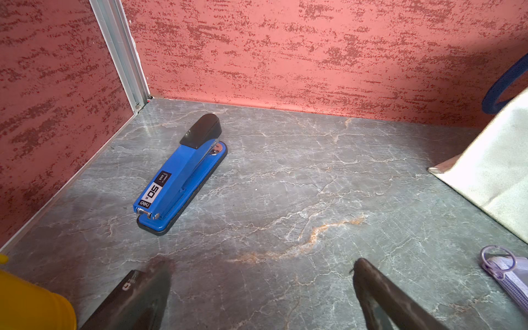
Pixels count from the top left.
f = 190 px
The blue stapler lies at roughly 21.6 centimeters from the camera.
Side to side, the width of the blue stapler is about 5.3 centimeters.
